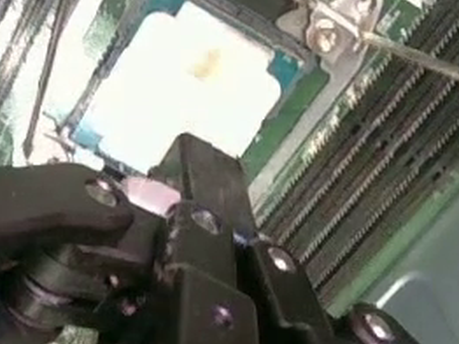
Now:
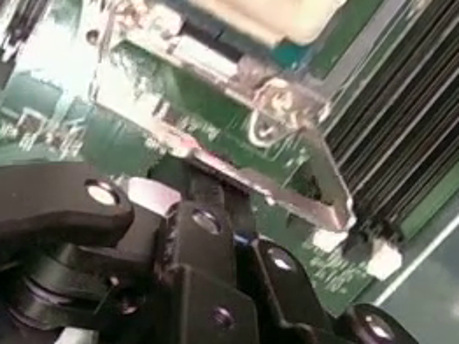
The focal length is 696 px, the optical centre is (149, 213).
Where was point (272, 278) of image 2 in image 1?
on the gripper
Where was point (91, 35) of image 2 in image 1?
hidden
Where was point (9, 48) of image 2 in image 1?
out of view
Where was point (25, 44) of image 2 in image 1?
out of view
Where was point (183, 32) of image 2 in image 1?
hidden
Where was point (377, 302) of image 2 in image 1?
out of view
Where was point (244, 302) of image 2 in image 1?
on the gripper
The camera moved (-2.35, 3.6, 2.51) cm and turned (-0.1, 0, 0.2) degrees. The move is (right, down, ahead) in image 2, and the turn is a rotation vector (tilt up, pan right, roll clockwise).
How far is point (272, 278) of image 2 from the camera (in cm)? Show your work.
Match in image 1: it moves with the camera, so can't triangulate
Estimated depth ≈ 11.9 cm
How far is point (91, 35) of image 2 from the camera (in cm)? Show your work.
Match in image 1: hidden, so can't triangulate
Estimated depth ≈ 19.0 cm
